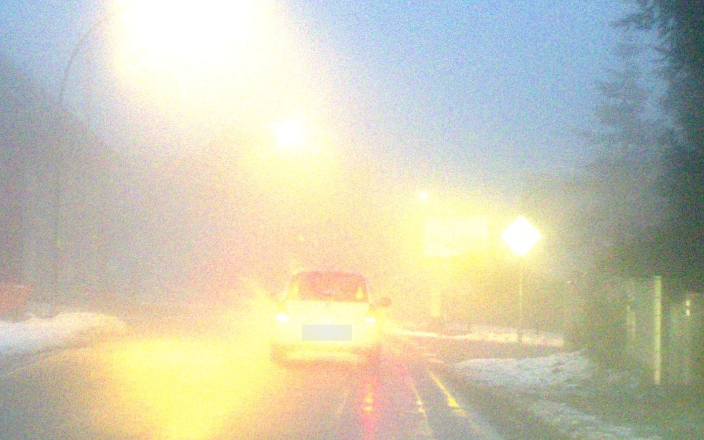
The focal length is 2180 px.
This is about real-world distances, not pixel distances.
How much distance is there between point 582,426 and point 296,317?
12.4 metres

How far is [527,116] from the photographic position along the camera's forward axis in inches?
1255

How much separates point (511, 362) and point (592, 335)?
127cm

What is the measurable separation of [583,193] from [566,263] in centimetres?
104

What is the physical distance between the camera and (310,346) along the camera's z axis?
3056 cm

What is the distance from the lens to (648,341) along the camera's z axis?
86.6 feet

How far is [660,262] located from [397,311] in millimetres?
5569

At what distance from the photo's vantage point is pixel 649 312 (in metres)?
26.4

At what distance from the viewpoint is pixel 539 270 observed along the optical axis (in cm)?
3196

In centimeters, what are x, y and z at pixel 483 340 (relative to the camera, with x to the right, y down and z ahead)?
(193, 177, 3202)

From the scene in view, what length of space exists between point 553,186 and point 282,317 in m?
4.55

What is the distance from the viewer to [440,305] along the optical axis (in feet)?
105

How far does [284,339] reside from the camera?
3060cm

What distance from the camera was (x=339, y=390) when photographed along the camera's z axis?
30.4 m

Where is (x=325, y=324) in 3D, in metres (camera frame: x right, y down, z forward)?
(-0.36, 1.45, 30.48)

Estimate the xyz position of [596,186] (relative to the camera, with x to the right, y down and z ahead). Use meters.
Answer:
(3.57, -0.49, 31.87)

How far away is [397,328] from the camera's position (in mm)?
30544

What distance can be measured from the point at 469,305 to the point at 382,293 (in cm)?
183
